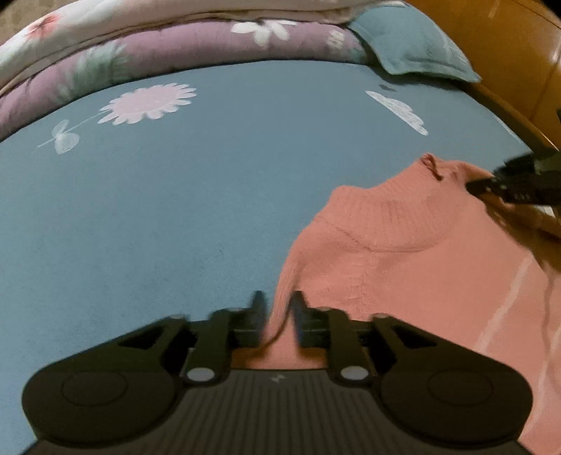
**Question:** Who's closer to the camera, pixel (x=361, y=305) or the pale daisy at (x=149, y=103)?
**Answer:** That would be pixel (x=361, y=305).

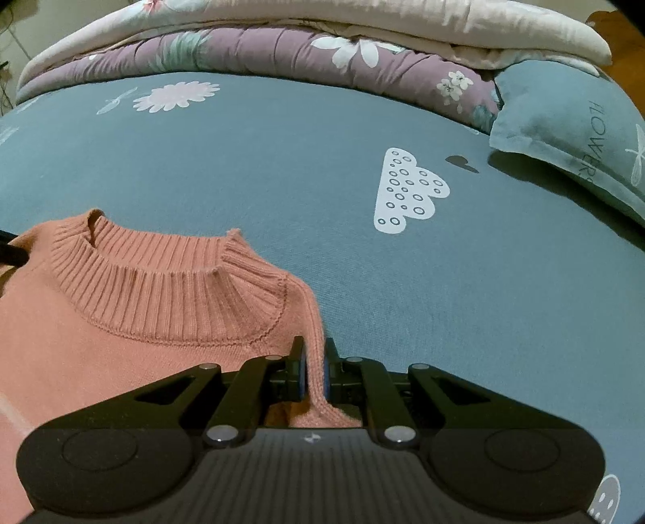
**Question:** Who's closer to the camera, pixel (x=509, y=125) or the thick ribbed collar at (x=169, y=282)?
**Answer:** That would be the thick ribbed collar at (x=169, y=282).

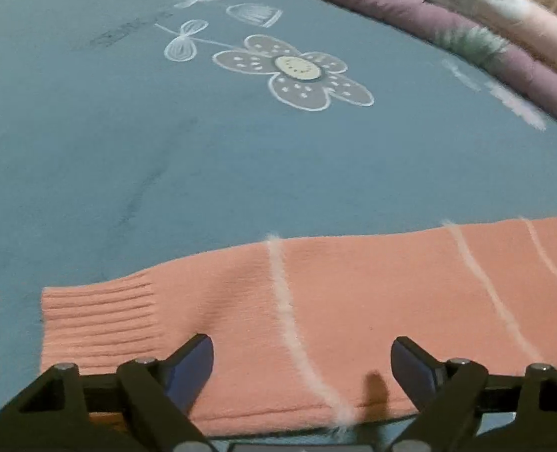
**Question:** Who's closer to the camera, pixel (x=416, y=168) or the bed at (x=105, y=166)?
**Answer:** That would be the bed at (x=105, y=166).

